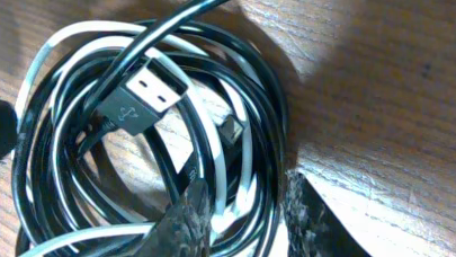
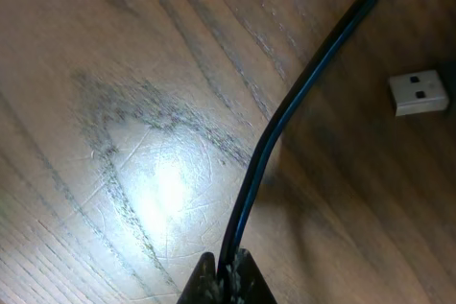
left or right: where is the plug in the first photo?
left
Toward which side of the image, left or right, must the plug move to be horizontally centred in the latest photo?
left
